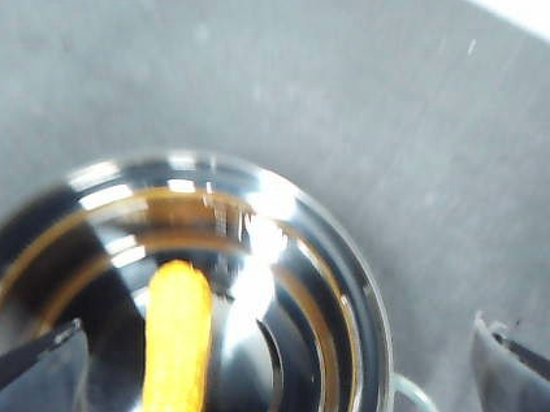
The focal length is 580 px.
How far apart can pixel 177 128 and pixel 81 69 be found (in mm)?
103

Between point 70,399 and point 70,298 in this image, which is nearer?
point 70,399

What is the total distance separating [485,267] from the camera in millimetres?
480

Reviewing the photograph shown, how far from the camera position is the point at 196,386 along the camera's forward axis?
356mm

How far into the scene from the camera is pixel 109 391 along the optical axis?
0.390 m

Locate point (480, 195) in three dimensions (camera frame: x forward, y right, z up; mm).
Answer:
(507, 179, 9)

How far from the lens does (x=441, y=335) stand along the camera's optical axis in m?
0.454

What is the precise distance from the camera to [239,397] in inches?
15.60

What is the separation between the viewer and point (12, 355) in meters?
0.107

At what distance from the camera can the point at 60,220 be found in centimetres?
33.9

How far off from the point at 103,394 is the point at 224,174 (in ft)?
0.563

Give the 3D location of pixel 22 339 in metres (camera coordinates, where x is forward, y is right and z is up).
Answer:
(0.357, -0.152, -0.081)

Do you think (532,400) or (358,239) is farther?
(358,239)

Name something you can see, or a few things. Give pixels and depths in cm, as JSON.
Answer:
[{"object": "corn", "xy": [176, 369], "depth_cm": 35.0}, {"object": "pot", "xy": [364, 306], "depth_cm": 33.4}]

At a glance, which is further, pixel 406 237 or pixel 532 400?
pixel 406 237

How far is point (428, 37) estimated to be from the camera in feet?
1.885

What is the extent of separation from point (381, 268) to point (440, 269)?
4.9cm

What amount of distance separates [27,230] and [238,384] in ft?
0.563
